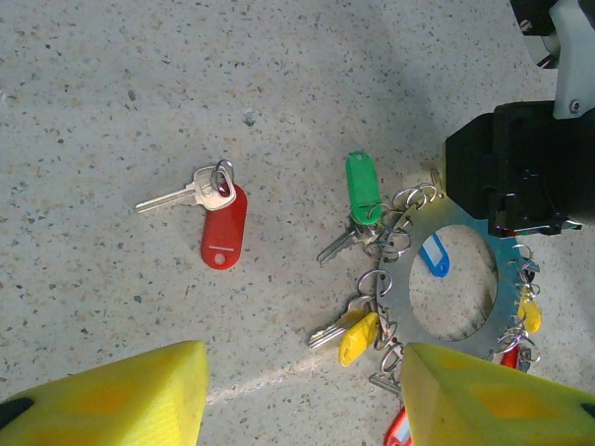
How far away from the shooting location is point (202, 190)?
20.9 cm

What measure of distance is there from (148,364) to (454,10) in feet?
1.100

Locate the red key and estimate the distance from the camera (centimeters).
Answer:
(223, 231), 21.3 centimeters

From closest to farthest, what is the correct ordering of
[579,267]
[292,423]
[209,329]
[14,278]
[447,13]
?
[14,278], [209,329], [292,423], [447,13], [579,267]

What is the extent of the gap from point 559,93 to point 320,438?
0.759 feet

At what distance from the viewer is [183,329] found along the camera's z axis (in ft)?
0.675

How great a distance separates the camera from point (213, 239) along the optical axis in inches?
8.32

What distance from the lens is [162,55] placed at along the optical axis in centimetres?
20.4

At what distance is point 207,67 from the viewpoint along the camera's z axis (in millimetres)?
214

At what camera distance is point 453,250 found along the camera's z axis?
0.959ft

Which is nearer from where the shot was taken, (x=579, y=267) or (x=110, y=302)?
(x=110, y=302)

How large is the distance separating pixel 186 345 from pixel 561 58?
19.5 cm

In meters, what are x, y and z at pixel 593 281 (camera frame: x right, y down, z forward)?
(0.292, 0.058, 0.372)

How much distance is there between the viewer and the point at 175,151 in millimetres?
206

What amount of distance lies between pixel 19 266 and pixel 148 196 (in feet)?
0.214

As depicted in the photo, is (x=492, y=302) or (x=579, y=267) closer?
(x=492, y=302)

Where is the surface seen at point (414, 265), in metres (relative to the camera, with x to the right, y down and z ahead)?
(0.084, 0.031, 0.276)

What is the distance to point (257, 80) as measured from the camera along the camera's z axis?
0.227m

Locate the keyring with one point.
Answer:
(398,297)
